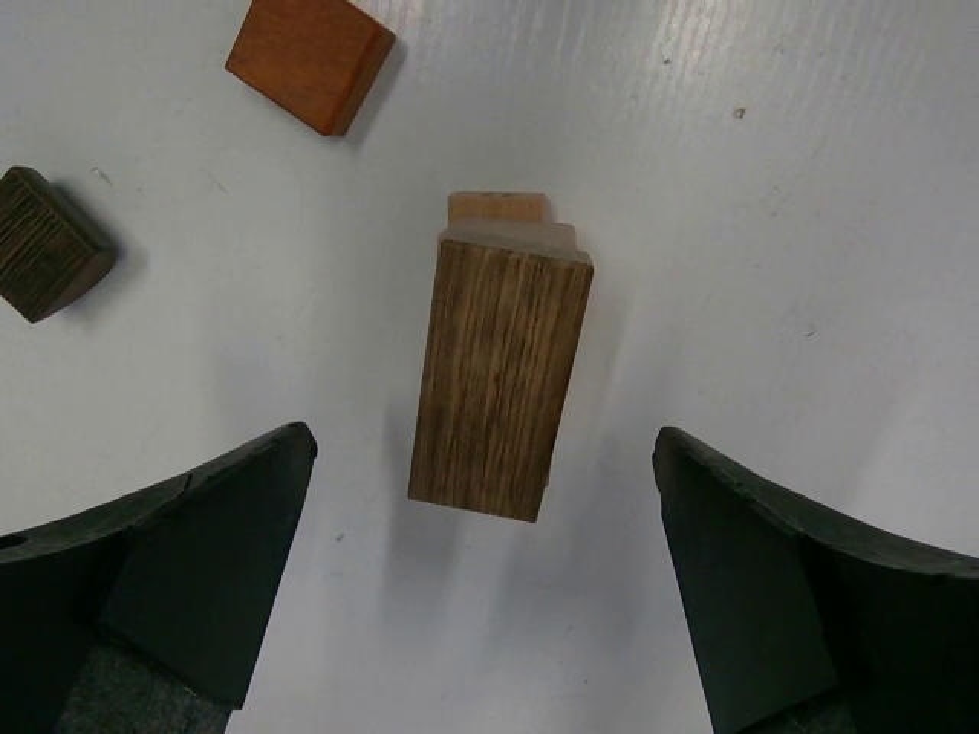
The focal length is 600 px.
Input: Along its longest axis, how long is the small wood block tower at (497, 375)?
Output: 8 cm
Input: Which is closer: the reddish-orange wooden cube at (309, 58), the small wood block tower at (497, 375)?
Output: the small wood block tower
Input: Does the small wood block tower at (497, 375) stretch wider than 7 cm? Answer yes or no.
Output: no
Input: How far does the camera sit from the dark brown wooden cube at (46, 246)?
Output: 17 cm
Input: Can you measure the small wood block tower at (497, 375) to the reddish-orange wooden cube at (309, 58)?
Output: 9 cm
